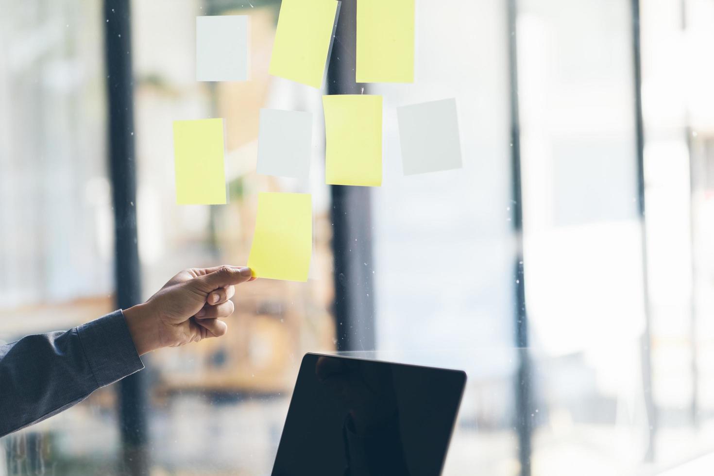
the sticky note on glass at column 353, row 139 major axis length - 10.1 centimeters
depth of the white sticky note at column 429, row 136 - 86.1 centimeters
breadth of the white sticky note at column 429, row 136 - 7.7 centimeters
